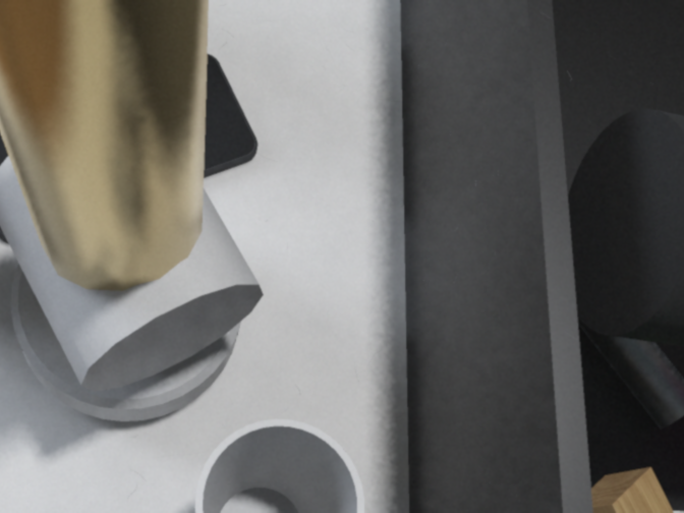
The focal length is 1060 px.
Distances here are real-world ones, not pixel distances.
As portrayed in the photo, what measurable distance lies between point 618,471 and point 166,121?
36.9 cm

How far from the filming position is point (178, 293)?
428mm

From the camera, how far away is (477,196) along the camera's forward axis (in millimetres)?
464

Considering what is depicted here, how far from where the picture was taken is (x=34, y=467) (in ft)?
1.743

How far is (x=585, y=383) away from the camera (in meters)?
0.594

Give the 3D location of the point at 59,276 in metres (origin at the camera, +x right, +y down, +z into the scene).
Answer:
(-0.118, 0.008, 0.440)

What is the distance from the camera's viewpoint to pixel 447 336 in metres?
0.501

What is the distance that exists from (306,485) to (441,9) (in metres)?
0.254

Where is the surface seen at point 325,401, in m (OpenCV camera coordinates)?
(-0.009, 0.078, 0.569)

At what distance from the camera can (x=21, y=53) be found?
261 mm

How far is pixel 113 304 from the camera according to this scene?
0.428 metres

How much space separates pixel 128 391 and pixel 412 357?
0.153m

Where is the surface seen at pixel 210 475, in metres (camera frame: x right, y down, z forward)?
(-0.056, 0.094, 0.451)

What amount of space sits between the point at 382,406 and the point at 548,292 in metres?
0.221

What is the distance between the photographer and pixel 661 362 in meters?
0.577

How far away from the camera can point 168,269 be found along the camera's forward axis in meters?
0.428

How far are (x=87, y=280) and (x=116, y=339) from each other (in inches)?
1.05
